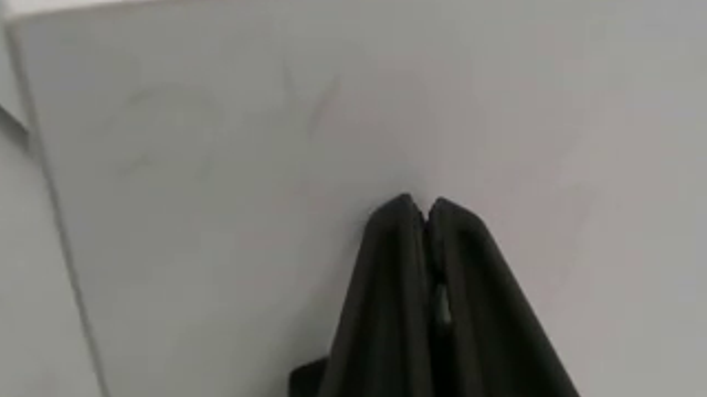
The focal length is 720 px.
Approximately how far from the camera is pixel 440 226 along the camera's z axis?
0.105 metres

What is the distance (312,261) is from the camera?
0.116 meters

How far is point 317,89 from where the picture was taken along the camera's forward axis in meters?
0.105

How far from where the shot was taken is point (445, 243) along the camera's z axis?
0.333 ft

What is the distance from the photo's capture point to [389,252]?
3.90 inches

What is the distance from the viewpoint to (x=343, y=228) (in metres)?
0.115

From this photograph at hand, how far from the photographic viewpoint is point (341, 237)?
115mm
